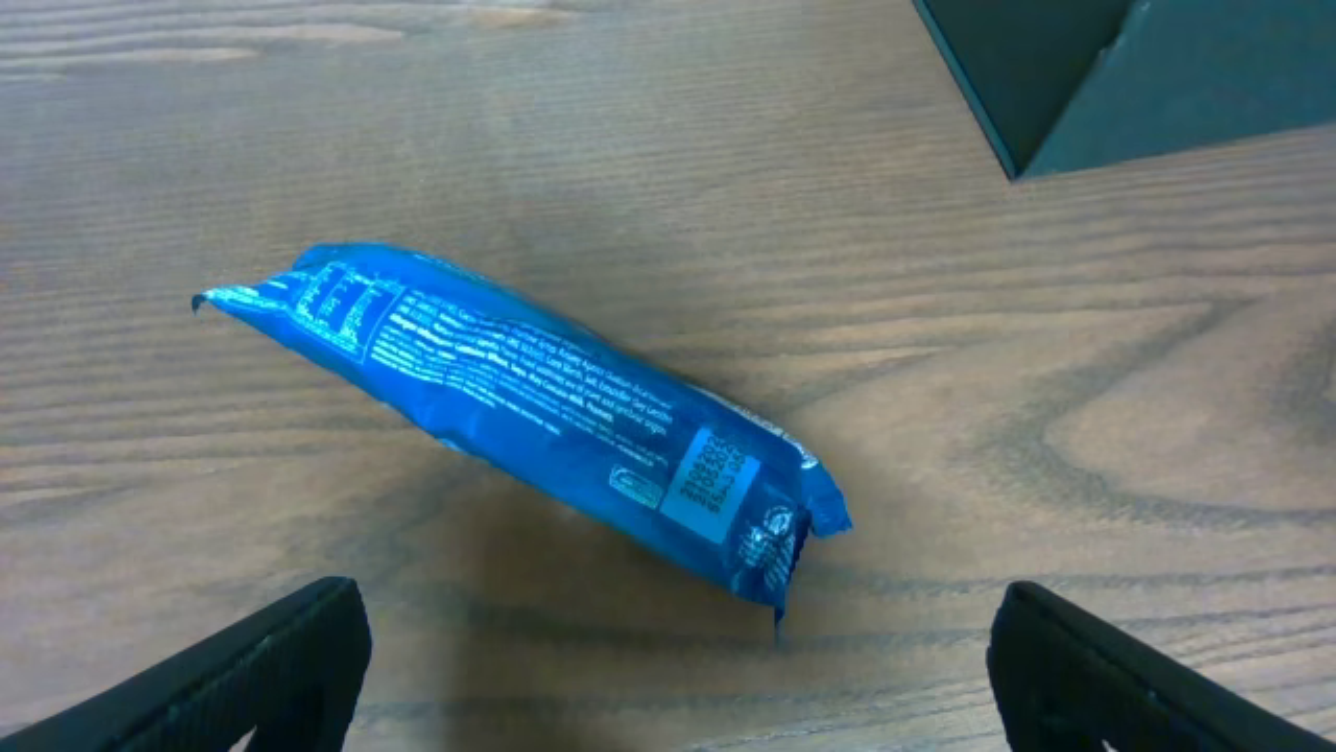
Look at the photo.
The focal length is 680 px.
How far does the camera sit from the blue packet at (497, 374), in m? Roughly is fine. 0.18 metres
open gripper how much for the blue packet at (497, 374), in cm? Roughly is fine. 4 centimetres
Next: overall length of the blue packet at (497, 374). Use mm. 154 millimetres
